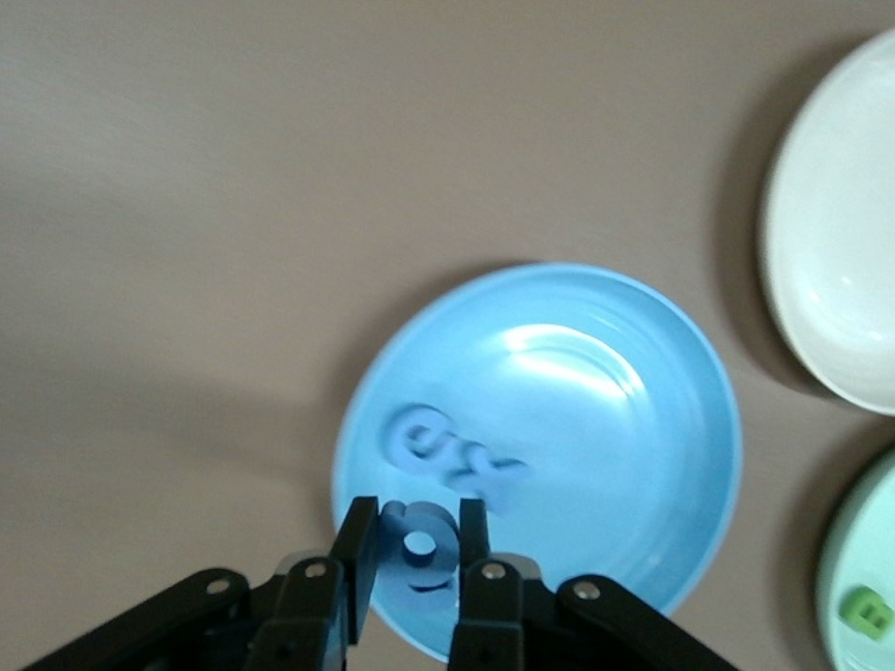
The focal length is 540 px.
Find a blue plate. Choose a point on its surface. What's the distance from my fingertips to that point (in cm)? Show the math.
Where the fingertips would meet: pixel (417, 546), depth ≈ 16.4 cm
Blue plate: pixel (554, 392), depth ≈ 26.9 cm
Ahead = object depth - fingertip depth = 26.9 - 16.4 = 10.5 cm
Right of the fingertips ≈ 6.1 cm
Down from the fingertips ≈ -3.7 cm
Total distance = √(ahead² + right² + down²) = √(10.5² + 6.1² + (-3.7)²) = 12.7 cm
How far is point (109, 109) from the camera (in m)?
0.216
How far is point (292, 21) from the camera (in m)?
0.226
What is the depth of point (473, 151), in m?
0.249
